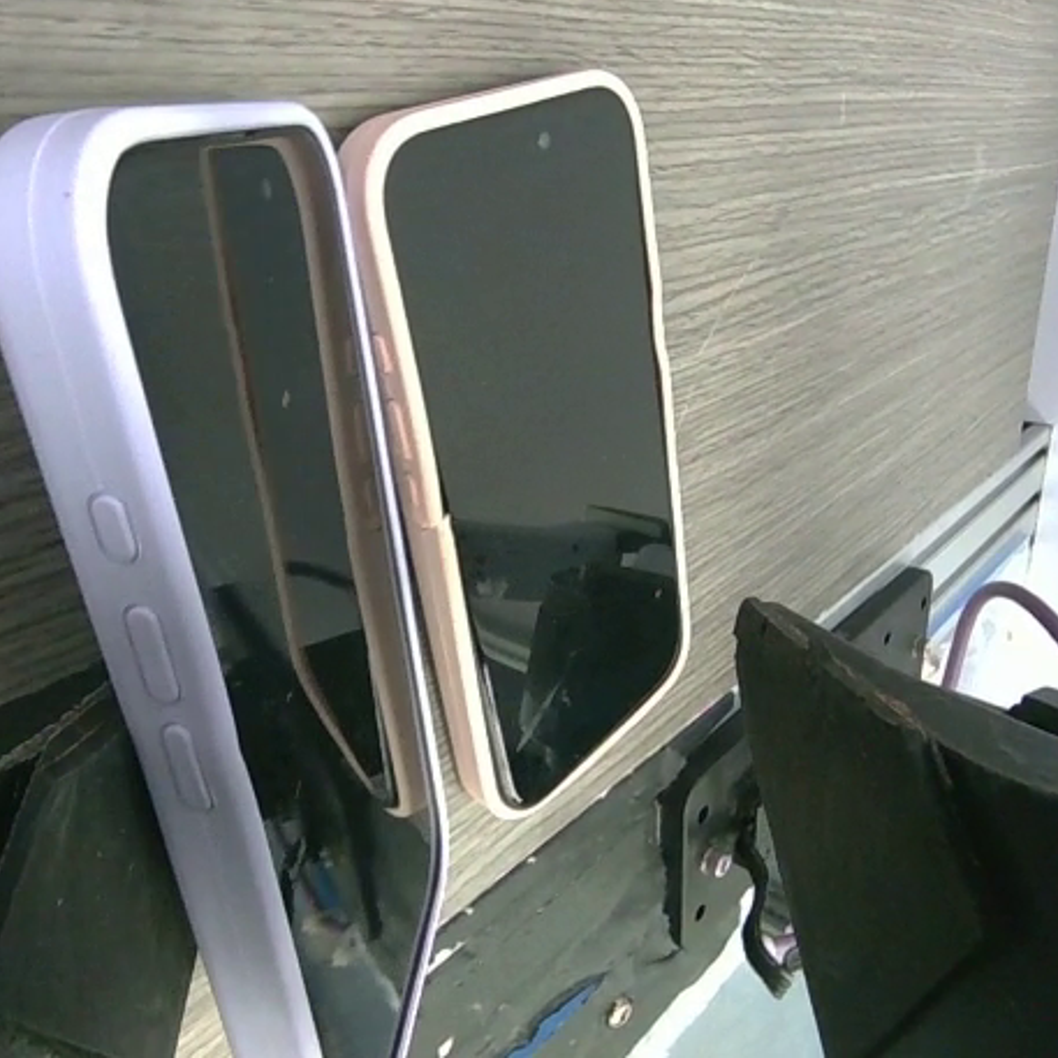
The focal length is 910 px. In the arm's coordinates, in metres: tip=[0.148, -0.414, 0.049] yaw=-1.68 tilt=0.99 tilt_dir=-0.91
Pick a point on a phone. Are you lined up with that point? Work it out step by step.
Phone: at (501, 202)
Going straight down, the gripper lands at: (391, 582)
Error right in the image ≈ 0.022 m
Error up in the image ≈ 0.067 m
Image right, in the arm's axes = (cos(yaw), sin(yaw)) = (cos(-1.68), sin(-1.68)) = (-0.109, -0.994)
Image up, in the arm's axes = (-sin(yaw), cos(yaw)) = (0.994, -0.109)
Move = error right × image right + error up × image up = 0.022 × (-0.109, -0.994) + 0.067 × (0.994, -0.109) = (0.064, -0.029) m
New position = tip + move = (0.148, -0.414) + (0.064, -0.029) = (0.212, -0.443) m
Distance to move = √(0.064² + (-0.029)²) = 0.070 m
Lined up (within 0.02 m)? 0.070 ≥ 0.02, so no
